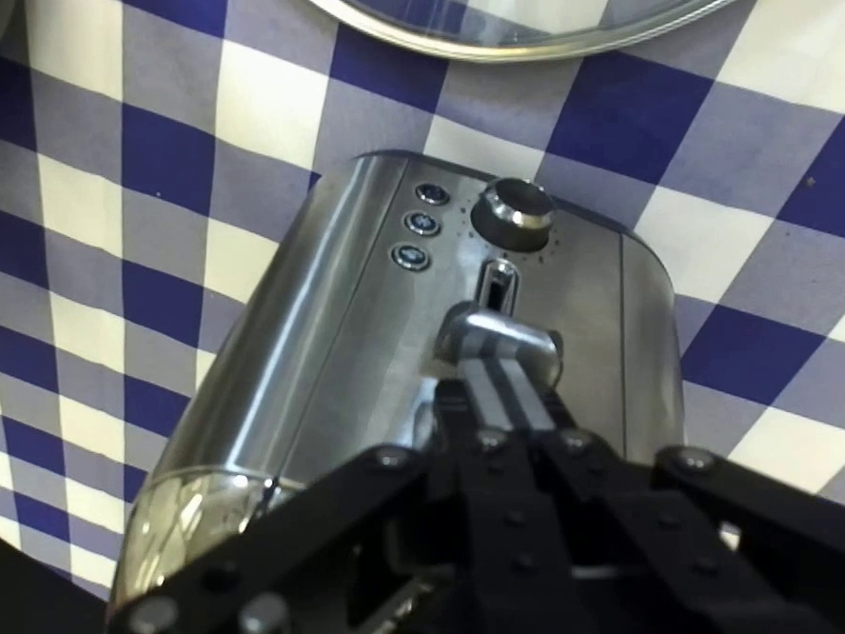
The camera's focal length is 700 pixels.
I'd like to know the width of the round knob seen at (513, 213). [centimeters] Just about 2.5cm.
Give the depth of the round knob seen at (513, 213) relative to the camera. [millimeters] Somewhere near 227mm.
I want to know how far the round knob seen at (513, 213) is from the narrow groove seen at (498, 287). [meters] About 0.028m, straight-line.
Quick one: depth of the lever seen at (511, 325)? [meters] Maybe 0.185m.
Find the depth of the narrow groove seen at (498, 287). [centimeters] I'd estimate 21.6cm.
